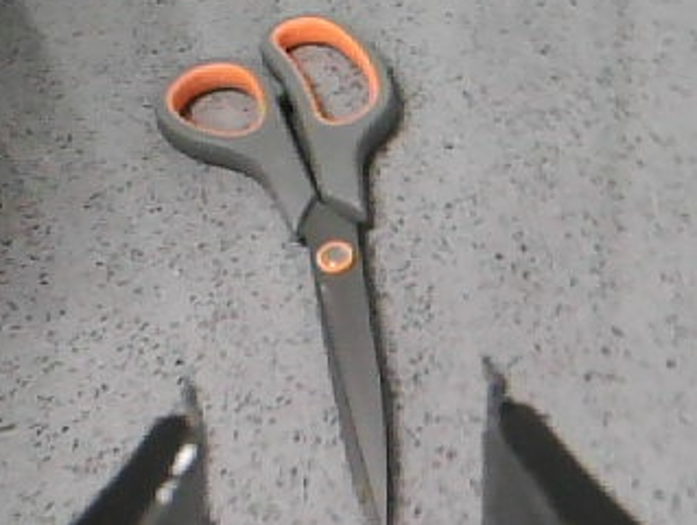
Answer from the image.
- Give me the range from the camera to the surface at (400, 154). (in mm) Format: JSON
- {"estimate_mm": 339}
- Give me the range from the camera to the surface at (276, 359). (in mm) Format: JSON
- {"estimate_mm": 290}
- Give me the range from the camera to the surface at (188, 340). (in mm) Format: JSON
- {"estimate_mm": 299}
- Give me the range from the camera to the surface at (7, 449). (in mm) Format: JSON
- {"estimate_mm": 281}
- Give me the range from the camera to the surface at (475, 27). (in mm) Format: JSON
- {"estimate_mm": 380}
